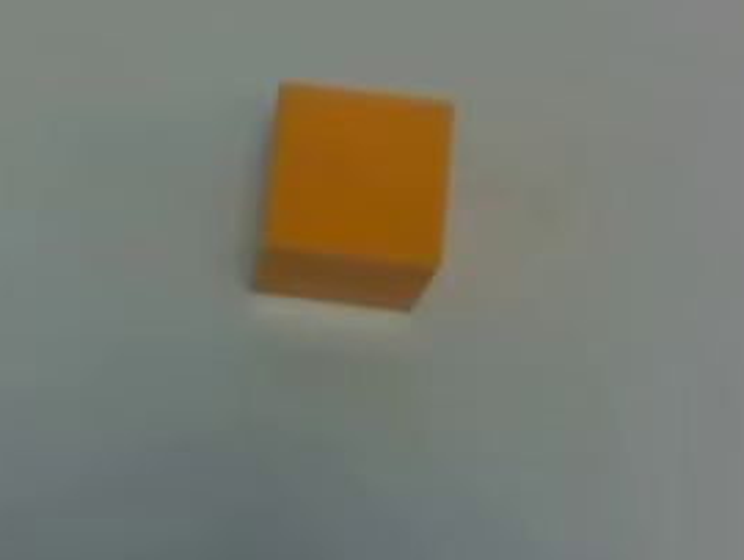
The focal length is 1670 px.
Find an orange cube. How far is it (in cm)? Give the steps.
Pixel: (362, 161)
Opposite edges: (344, 303), (369, 95)
Span in the image = √((369 - 344)² + (303 - 95)²) = 209 px
Physical span ≈ 4.8 cm
Distance = focal length · physical span / span in the image = 1670 · 4.8 / 209 = 38.4 cm
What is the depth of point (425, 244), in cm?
36.6
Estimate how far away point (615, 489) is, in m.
0.39
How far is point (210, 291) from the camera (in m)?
0.39
